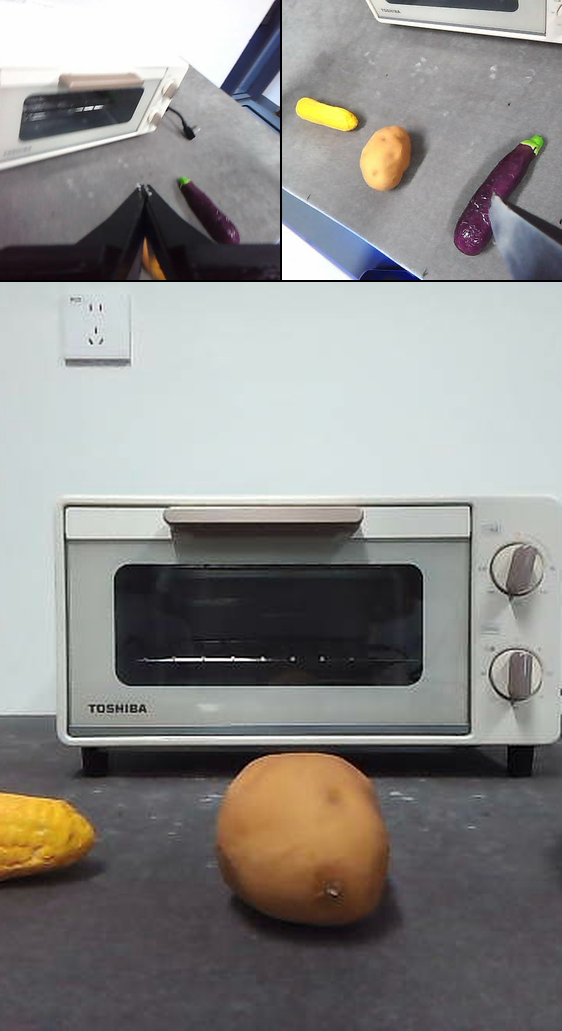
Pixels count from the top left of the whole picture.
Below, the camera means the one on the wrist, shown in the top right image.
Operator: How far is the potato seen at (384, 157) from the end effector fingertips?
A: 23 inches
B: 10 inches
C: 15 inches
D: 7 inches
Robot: B
